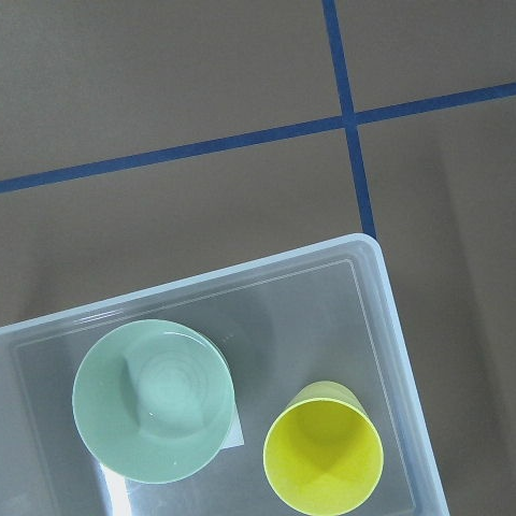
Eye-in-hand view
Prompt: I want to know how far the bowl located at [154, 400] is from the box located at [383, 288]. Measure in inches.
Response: roughly 8.4 in

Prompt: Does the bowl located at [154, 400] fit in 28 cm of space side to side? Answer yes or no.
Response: yes

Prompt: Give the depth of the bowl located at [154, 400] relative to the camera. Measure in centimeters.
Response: roughly 40.3 cm

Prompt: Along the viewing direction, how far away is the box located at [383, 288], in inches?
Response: roughly 12.6 in

